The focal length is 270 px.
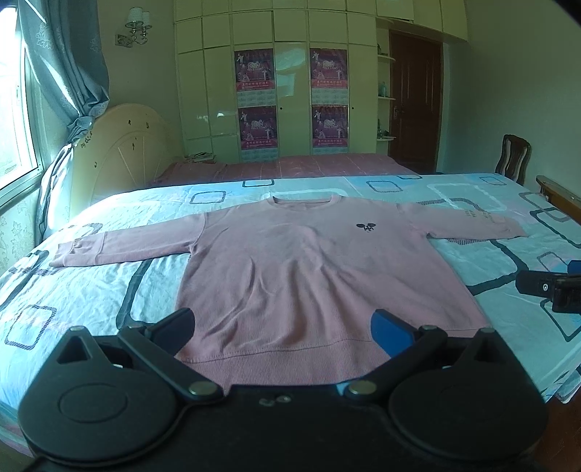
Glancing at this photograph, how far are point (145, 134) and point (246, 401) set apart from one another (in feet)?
6.509

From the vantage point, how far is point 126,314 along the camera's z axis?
37.1 centimetres

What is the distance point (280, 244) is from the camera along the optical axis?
54.2cm

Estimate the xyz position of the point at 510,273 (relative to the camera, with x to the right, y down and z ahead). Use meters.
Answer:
(0.460, 0.054, 0.413)

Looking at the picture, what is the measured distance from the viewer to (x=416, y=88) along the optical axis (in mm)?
2809

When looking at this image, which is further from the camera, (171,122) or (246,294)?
(171,122)

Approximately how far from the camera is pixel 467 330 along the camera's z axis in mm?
314

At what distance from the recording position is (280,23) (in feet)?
6.556

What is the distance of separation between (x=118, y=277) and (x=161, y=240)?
147 mm

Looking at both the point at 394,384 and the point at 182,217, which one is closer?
the point at 394,384

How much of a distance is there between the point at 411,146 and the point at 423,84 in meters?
0.918

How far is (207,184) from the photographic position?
0.910 meters

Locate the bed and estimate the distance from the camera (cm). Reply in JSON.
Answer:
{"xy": [90, 291], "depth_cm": 41.1}

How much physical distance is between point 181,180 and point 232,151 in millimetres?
1043

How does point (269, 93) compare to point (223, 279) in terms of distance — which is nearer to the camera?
point (223, 279)

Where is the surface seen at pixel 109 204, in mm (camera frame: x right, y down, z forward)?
(-593, -144, 772)

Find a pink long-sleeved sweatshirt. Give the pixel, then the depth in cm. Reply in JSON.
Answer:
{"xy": [309, 268], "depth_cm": 46.6}

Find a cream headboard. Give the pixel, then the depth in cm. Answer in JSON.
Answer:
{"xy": [124, 155], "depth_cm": 132.2}

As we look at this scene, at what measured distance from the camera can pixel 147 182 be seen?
1.668m

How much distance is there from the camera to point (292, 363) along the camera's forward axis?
30.2 centimetres
